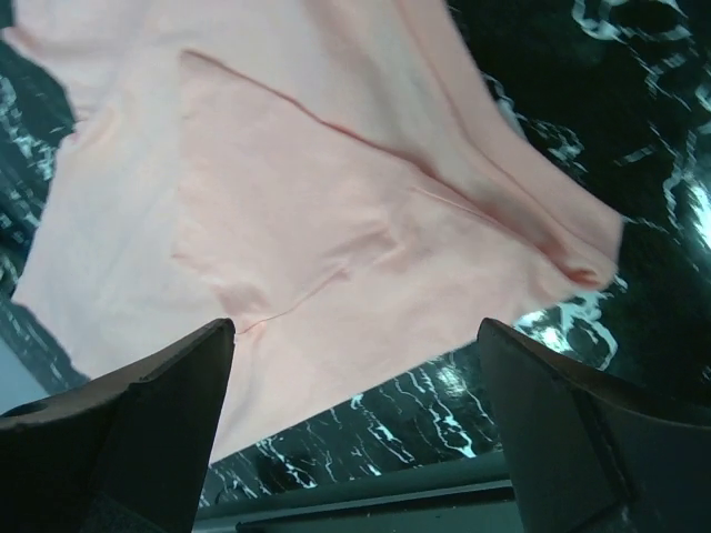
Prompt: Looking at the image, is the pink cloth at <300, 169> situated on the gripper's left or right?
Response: Horizontally, the pink cloth at <300, 169> is offset from the gripper to the left.

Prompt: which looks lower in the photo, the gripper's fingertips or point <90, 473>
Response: Point <90, 473> is lower in the photo.

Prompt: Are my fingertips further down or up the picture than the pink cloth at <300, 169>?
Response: The fingertips are further down in the picture.

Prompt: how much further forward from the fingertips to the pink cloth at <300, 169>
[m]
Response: The gripper's remaining advance to be level with the pink cloth at <300, 169> is 0.15 metres.

